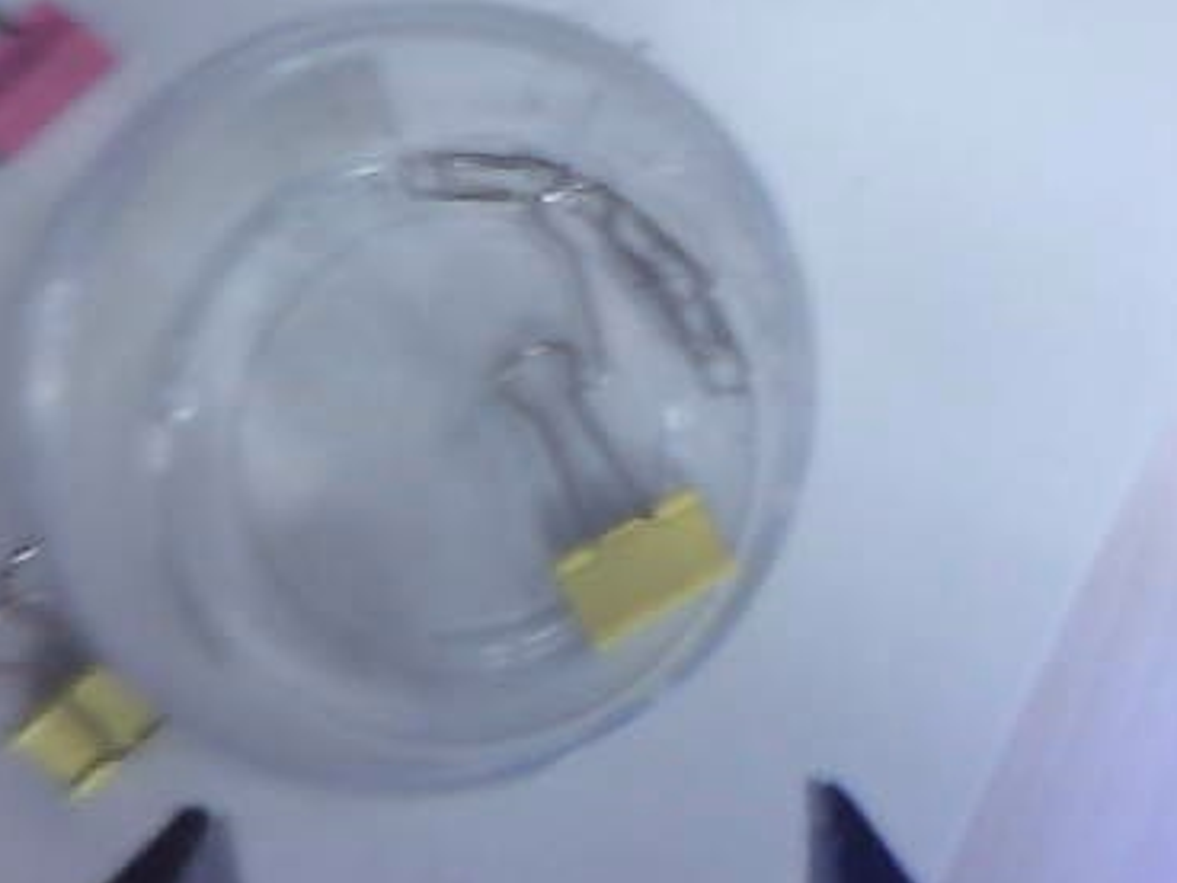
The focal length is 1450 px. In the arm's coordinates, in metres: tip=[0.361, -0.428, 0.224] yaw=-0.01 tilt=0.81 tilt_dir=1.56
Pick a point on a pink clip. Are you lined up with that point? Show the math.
Pink clip: at (14, 75)
Going straight down, the gripper lands at: (593, 768)
Offset right in the image ≈ -0.099 m
Offset up in the image ≈ 0.107 m
Image right, in the arm's axes = (cos(yaw), sin(yaw)) = (cos(-0.01), sin(-0.01)) = (1.000, -0.010)
Image up, in the arm's axes = (-sin(yaw), cos(yaw)) = (0.010, 1.000)
Move = offset right × image right + offset up × image up = -0.099 × (1.000, -0.010) + 0.107 × (0.010, 1.000) = (-0.098, 0.108) m
Target = tip + move = (0.361, -0.428) + (-0.098, 0.108) = (0.263, -0.320) m
Distance to move = √((-0.098)² + 0.108²) = 0.146 m
Lined up (within 0.02 m)? 0.146 ≥ 0.02, so no
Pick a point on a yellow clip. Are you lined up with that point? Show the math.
Yellow clip: at (641, 564)
Going straight down, the gripper lands at: (593, 768)
Offset right in the image ≈ 0.007 m
Offset up in the image ≈ 0.031 m
Image right, in the arm's axes = (cos(yaw), sin(yaw)) = (cos(-0.01), sin(-0.01)) = (1.000, -0.010)
Image up, in the arm's axes = (-sin(yaw), cos(yaw)) = (0.010, 1.000)
Move = offset right × image right + offset up × image up = 0.007 × (1.000, -0.010) + 0.031 × (0.010, 1.000) = (0.007, 0.031) m
Target = tip + move = (0.361, -0.428) + (0.007, 0.031) = (0.368, -0.397) m
Distance to move = √(0.007² + 0.031²) = 0.032 m
Lined up (within 0.02 m)? 0.032 ≥ 0.02, so no
